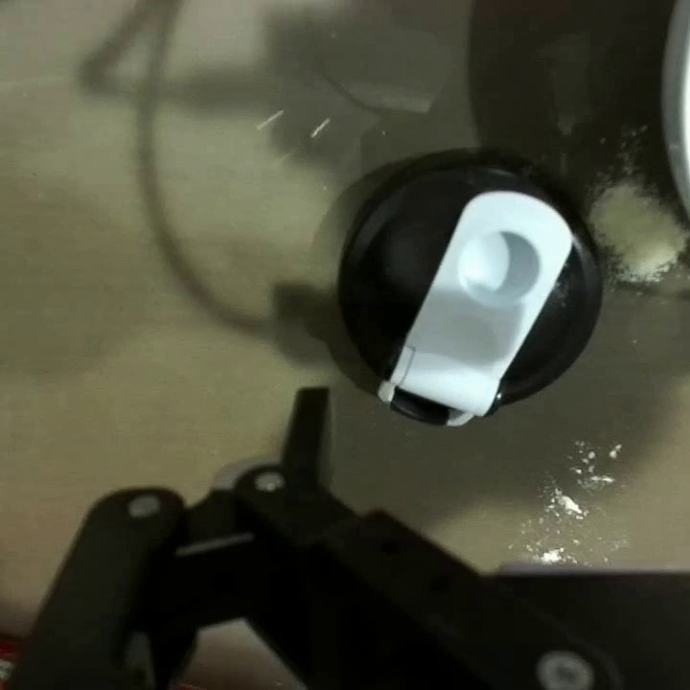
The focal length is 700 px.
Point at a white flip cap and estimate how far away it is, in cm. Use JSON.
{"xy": [508, 250], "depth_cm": 23.0}
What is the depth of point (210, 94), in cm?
24.9
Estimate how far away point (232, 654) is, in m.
0.370
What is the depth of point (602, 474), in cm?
30.7
